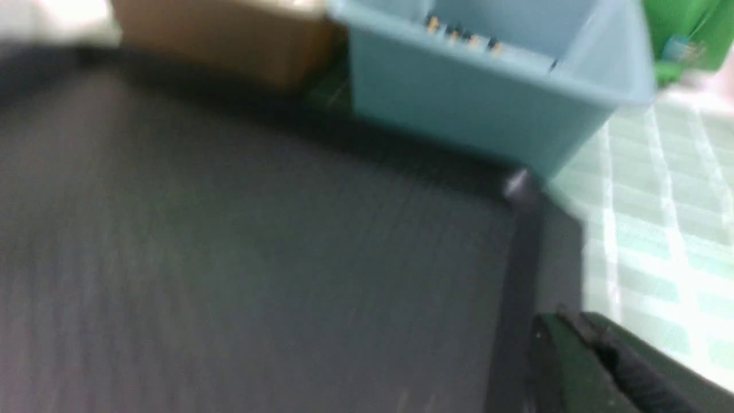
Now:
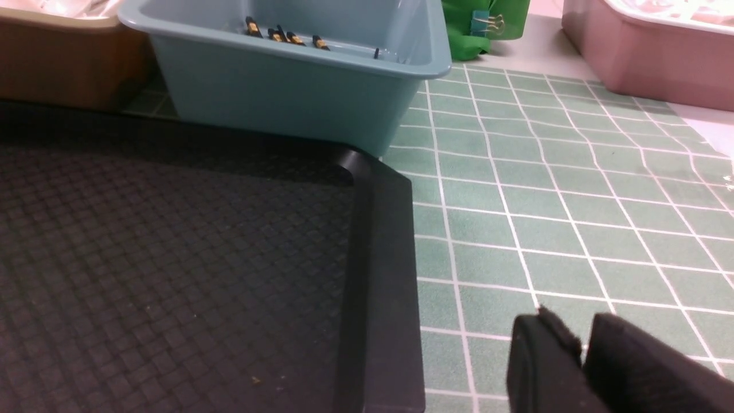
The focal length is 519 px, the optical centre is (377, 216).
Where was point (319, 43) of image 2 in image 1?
[496, 47]
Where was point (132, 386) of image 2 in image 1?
[291, 371]
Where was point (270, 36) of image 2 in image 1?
[449, 33]
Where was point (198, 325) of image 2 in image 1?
[354, 324]
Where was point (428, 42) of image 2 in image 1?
[628, 68]
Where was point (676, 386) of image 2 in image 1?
on the gripper
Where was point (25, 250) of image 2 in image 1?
[212, 216]
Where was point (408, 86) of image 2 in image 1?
[598, 112]
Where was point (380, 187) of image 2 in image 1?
[550, 219]
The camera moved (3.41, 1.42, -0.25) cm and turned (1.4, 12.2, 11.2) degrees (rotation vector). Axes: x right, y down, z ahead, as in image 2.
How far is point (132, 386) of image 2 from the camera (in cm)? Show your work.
Same point in image 1: (291, 371)
Lens distortion: small
With the camera's turn undone = (291, 371) rotated by (-1.4, -12.2, -11.2) degrees = (207, 420)
Shift in x = 207 − 132 = 75 px
Pixels from centre = 207 − 377 = -170 px
Depth = (focal length × move right − pixels from centre × move ahead) ÷ shift = (519 × 3.41 − (-170) × (-0.25)) ÷ 75 = (1769.79 − 42.5) ÷ 75 = 1727.29 ÷ 75 = 23.0 cm
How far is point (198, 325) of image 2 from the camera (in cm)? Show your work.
Same point in image 1: (354, 324)
Lens distortion: small
With the camera's turn undone = (354, 324) rotated by (-1.4, -12.2, -11.2) degrees = (265, 354)
Shift in x = 265 − 198 = 67 px
Pixels from centre = 265 − 377 = -112 px
Depth = (focal length × move right − pixels from centre × move ahead) ÷ shift = (519 × 3.41 − (-112) × (-0.25)) ÷ 67 = (1769.79 − 28) ÷ 67 = 1741.79 ÷ 67 = 26.0 cm
